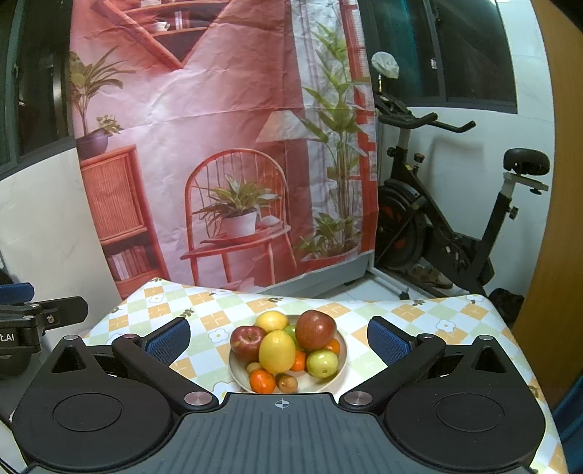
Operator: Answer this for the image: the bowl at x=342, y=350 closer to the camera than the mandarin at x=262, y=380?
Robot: no
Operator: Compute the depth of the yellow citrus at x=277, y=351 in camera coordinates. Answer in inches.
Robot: approximately 14.4 inches
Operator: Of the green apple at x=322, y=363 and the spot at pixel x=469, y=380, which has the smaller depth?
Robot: the spot at pixel x=469, y=380
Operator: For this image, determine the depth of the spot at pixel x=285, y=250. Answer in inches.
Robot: approximately 45.6 inches
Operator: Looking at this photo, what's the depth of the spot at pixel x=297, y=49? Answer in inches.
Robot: approximately 33.6 inches
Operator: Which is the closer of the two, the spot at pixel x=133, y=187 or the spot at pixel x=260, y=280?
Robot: the spot at pixel x=133, y=187
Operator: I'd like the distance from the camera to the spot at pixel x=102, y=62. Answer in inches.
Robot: approximately 22.8 inches
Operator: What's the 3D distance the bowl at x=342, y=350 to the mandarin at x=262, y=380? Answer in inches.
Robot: approximately 5.5 inches
